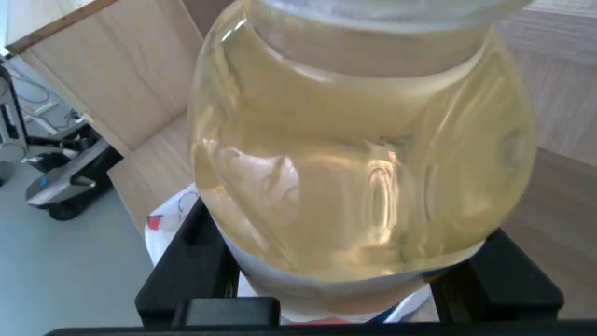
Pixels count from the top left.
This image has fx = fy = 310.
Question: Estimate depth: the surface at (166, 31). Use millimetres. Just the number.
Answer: 616

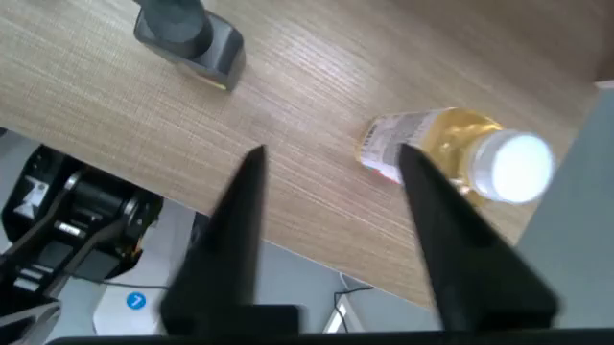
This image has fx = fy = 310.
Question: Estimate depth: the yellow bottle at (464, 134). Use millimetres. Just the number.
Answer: 188

